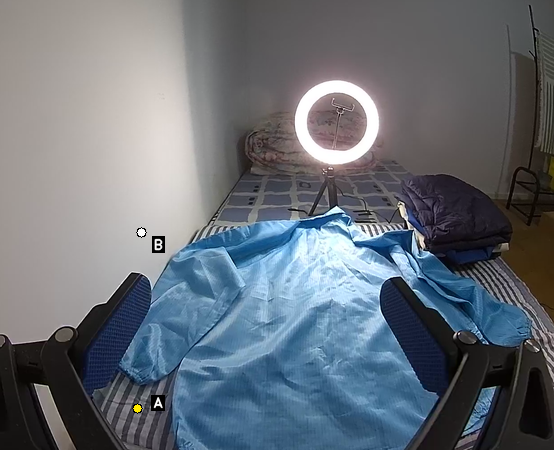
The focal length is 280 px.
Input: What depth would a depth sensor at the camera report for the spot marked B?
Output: 56.7 centimeters
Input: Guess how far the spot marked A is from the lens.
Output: 34.1 centimeters
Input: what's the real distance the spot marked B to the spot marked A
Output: 37.5 centimeters
